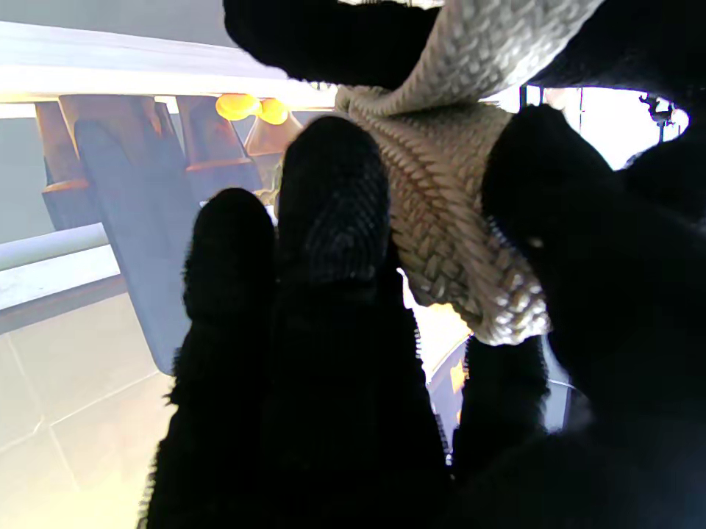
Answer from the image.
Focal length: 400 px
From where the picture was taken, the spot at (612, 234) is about 59 mm away.
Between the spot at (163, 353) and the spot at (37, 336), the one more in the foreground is the spot at (37, 336).
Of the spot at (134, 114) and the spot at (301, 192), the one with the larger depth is the spot at (134, 114).
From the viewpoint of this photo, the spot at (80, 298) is 335 mm away.
